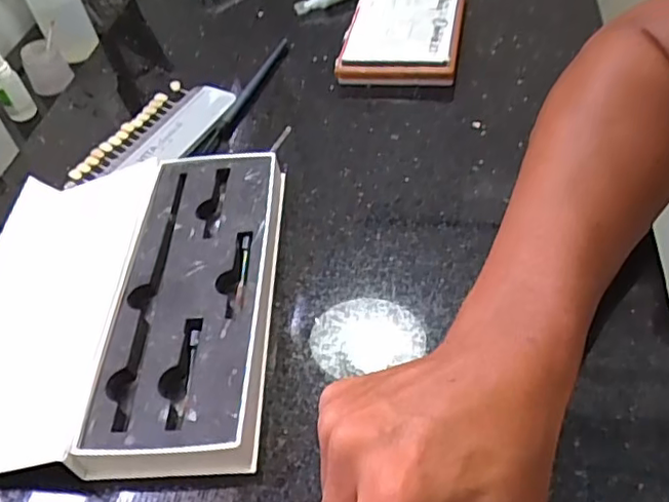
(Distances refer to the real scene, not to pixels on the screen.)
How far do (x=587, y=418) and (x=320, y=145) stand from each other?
25.9cm

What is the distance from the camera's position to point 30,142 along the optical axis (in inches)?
23.03

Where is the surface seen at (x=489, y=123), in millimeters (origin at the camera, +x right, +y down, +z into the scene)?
(115, -94, 452)

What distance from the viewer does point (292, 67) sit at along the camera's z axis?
0.53m

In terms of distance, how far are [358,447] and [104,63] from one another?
53.6 centimetres

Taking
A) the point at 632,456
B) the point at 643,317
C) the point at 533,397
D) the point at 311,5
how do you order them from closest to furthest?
the point at 533,397 → the point at 632,456 → the point at 643,317 → the point at 311,5

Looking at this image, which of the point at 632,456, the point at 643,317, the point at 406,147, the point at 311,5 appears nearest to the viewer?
the point at 632,456

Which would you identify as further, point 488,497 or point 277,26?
point 277,26

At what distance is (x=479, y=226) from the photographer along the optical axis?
1.270 ft

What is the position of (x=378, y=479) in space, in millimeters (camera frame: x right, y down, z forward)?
(16, 81, 221)

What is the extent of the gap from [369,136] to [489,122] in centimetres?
9.0

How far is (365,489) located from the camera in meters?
0.22

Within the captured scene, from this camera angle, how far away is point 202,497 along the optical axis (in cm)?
30.5

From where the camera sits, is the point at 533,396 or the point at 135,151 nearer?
the point at 533,396

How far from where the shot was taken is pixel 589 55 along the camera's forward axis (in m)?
0.37

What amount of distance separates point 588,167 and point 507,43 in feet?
0.78

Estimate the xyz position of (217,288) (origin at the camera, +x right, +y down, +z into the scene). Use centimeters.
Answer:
(-6.8, 2.2, 35.7)

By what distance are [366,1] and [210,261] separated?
1.021 feet

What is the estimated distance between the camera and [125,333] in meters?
0.35

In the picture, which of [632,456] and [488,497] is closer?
[488,497]

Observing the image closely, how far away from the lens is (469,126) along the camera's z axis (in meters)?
0.45

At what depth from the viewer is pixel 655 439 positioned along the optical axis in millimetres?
292

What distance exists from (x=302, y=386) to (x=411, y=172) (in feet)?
0.57
